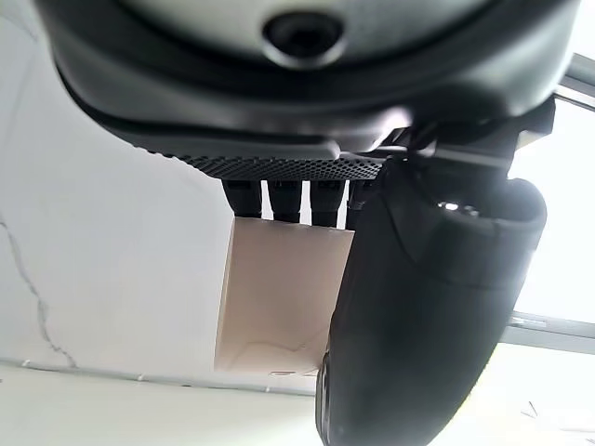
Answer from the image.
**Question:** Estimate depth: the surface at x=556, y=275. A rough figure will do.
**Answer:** 80 cm

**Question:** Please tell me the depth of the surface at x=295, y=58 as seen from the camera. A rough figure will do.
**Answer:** 4 cm

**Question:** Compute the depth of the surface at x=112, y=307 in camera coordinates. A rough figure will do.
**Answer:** 59 cm

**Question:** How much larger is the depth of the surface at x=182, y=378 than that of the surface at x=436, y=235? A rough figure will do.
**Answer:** 54 cm

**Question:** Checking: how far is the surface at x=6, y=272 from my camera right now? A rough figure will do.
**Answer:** 57 cm

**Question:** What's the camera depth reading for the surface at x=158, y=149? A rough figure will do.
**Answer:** 6 cm

